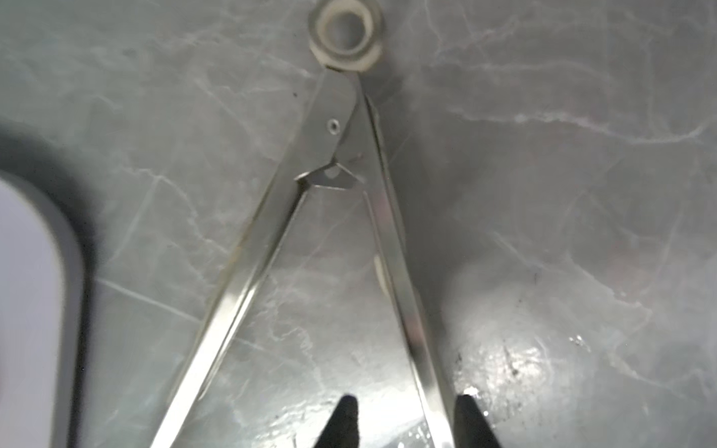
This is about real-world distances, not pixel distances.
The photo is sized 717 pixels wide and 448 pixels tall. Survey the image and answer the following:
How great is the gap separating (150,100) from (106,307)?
0.260 feet

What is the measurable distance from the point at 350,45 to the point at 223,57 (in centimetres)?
4.6

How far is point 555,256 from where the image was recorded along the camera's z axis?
0.372ft

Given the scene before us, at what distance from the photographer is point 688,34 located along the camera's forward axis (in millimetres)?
95

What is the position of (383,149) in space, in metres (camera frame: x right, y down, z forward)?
(0.010, -0.025, 0.120)

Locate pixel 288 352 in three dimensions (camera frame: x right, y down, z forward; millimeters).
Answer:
(-26, 47, 140)

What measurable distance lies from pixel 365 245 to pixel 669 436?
13.2 centimetres

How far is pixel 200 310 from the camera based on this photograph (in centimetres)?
14.4

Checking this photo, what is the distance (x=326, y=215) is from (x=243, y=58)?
59 millimetres

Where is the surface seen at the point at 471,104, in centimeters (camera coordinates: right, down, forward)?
(3.9, -3.9, 11.2)

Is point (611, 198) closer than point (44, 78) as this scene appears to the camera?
Yes

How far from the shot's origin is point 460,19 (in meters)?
0.109

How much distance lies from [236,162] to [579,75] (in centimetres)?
12.3

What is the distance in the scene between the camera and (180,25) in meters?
0.129

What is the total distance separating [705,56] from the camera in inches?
3.74

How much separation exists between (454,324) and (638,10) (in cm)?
11.7

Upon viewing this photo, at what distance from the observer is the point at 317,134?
122mm

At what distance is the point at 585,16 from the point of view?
0.331ft

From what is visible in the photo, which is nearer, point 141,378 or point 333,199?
point 333,199

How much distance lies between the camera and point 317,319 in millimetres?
135

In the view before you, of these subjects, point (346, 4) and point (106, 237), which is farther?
point (106, 237)
